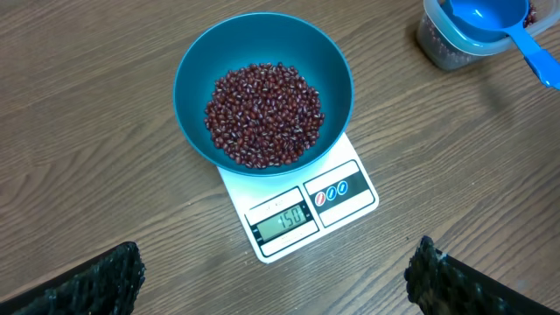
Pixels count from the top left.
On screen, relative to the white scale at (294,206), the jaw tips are lower.
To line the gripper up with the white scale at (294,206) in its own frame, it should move 2 centimetres to the right and 12 centimetres down.
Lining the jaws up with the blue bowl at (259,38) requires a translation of 2 centimetres to the left and 5 centimetres up.
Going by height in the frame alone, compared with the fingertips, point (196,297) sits lower.
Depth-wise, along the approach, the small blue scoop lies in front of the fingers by 34 centimetres.
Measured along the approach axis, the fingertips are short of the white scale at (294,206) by 19 centimetres.
